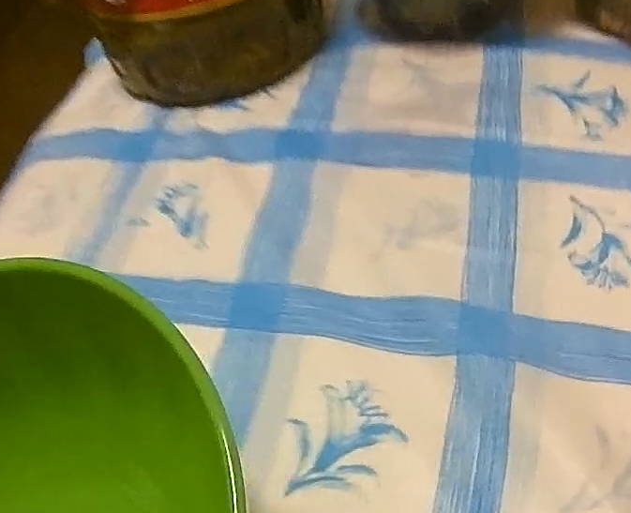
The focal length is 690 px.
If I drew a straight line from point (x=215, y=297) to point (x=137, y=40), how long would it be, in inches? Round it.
approx. 7 in
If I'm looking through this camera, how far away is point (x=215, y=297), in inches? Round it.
approx. 14 in
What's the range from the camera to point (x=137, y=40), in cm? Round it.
approx. 43 cm
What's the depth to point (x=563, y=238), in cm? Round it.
approx. 35 cm
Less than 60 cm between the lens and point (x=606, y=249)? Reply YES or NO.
YES
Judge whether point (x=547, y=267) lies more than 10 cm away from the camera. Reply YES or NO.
YES
